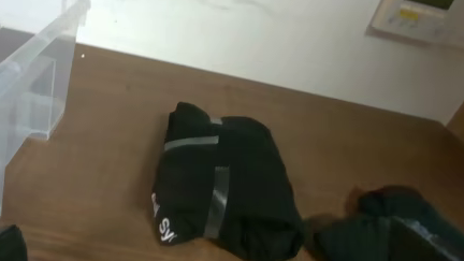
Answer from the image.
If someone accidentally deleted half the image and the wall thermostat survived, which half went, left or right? Left.
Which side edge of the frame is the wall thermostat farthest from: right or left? Left.
